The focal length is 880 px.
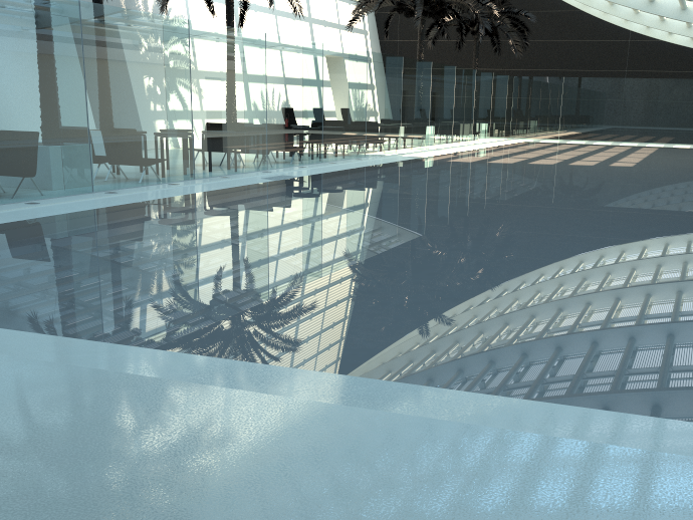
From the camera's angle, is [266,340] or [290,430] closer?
[290,430]

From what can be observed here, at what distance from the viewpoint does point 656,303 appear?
674 centimetres

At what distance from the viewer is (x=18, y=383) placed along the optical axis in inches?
173

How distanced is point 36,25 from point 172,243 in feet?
15.7

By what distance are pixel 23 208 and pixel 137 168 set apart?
3097 millimetres

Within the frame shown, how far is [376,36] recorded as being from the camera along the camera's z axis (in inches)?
1703

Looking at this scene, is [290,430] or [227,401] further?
[227,401]

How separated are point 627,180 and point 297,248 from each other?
11.8 metres

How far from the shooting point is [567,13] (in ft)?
132

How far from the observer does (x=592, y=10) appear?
3921 cm

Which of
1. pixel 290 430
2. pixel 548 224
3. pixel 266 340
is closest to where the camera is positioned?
pixel 290 430

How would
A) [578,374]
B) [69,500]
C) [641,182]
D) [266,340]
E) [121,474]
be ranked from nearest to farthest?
[69,500] → [121,474] → [578,374] → [266,340] → [641,182]

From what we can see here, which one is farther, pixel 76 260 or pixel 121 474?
pixel 76 260

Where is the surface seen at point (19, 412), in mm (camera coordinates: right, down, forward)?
(-1491, 694, 3979)

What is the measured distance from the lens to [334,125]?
71.4ft

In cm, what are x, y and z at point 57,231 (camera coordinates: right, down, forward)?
(-316, -29, 984)

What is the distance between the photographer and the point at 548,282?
7.49 meters

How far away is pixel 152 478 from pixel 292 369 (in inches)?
64.6

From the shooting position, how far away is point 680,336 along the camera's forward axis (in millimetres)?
5731

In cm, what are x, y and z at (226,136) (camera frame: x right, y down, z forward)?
(-224, -228, 1700)

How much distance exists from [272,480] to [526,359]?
231 cm

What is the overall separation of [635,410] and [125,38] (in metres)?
11.6

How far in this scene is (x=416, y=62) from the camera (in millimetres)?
27122
